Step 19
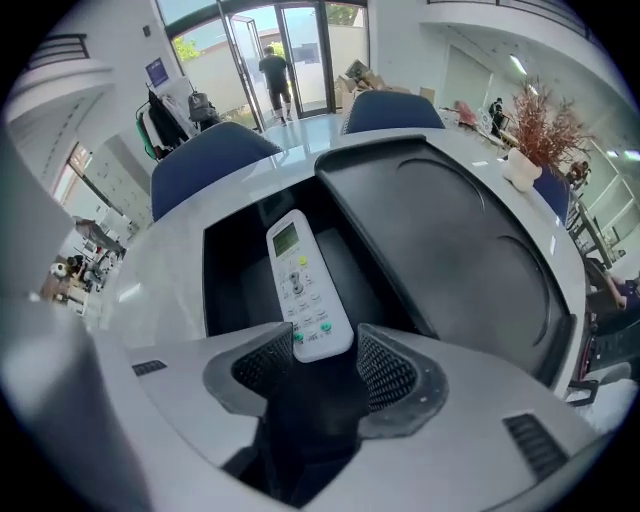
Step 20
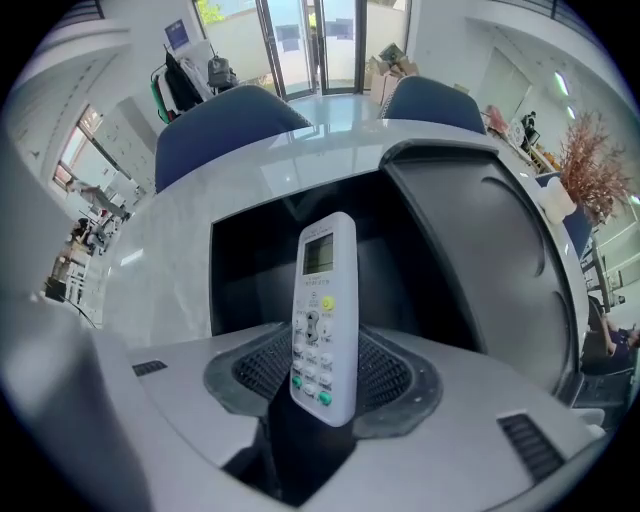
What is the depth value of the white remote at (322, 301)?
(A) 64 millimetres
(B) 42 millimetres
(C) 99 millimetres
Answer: (C) 99 millimetres
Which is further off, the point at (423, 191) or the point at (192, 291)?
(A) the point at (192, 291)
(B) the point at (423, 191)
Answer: (A) the point at (192, 291)
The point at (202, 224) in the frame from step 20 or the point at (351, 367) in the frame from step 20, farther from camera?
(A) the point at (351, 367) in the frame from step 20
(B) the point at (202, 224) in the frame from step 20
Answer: (B) the point at (202, 224) in the frame from step 20
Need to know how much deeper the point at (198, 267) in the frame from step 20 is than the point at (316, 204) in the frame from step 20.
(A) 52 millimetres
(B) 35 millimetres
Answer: (B) 35 millimetres
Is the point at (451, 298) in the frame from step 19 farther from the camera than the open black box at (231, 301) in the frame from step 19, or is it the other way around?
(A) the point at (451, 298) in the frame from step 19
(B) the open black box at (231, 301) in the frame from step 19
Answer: (B) the open black box at (231, 301) in the frame from step 19
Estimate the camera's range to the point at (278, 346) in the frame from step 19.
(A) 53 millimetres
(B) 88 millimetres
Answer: (B) 88 millimetres
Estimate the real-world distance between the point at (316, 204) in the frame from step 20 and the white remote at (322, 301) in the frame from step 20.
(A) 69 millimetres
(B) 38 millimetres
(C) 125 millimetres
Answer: (A) 69 millimetres
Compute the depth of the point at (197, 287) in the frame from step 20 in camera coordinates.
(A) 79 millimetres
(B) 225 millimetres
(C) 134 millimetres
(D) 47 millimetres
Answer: (C) 134 millimetres
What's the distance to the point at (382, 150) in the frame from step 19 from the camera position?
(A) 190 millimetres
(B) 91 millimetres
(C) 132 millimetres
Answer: (C) 132 millimetres
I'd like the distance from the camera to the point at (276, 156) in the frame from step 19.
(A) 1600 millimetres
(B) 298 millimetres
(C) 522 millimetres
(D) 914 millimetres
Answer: (B) 298 millimetres
